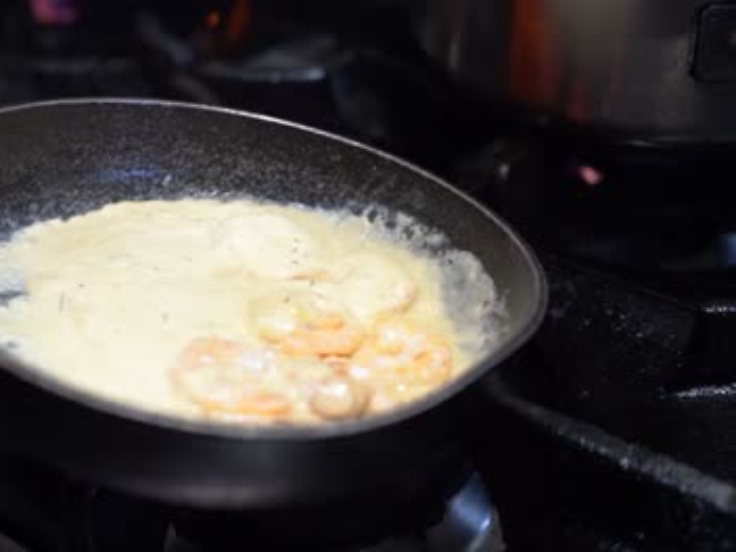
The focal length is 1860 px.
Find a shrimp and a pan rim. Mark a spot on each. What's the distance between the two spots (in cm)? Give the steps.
Shrimp: pixel (231, 379), depth ≈ 72.4 cm
Pan rim: pixel (166, 419), depth ≈ 65.5 cm
Offset across the image ≈ 2.4 cm
Depth offset = 72.4 - 65.5 = 6.9 cm
Straight-line distance = √(offset across the image² + depth offset²) = √(2.4² + 6.9²) = 7.3 cm
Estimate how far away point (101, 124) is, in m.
0.887
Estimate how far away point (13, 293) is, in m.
0.784
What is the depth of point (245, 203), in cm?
87.5
